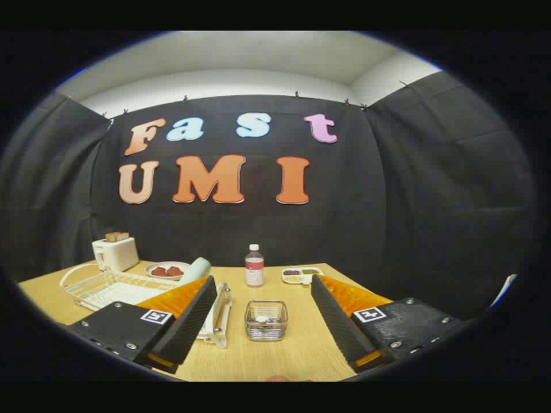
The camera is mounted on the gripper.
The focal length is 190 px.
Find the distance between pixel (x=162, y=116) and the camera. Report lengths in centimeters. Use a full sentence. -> Pixel (x=162, y=116) has a depth from the camera of 82.4 centimeters.
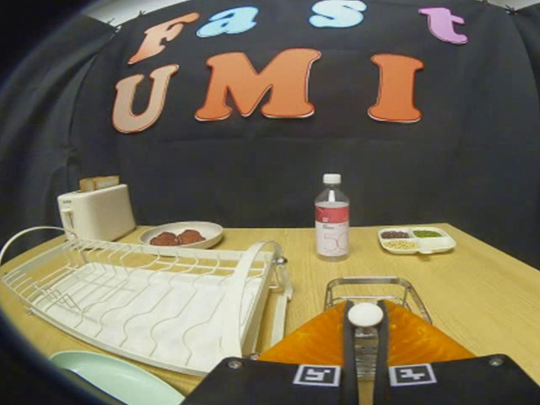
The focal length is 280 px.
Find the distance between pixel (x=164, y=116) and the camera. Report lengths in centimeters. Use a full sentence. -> Pixel (x=164, y=116) has a depth from the camera of 78.1 centimeters.
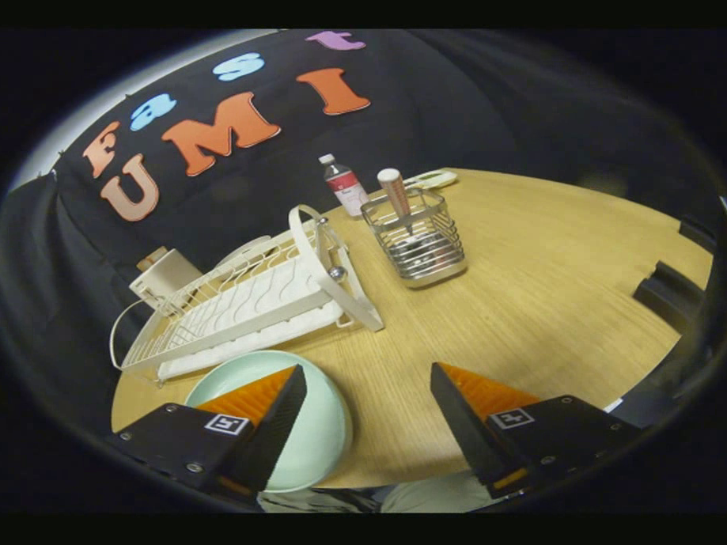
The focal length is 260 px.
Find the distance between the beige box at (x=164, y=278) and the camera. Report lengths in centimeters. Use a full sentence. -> The beige box at (x=164, y=278) has a depth from the camera of 53.9 centimeters.
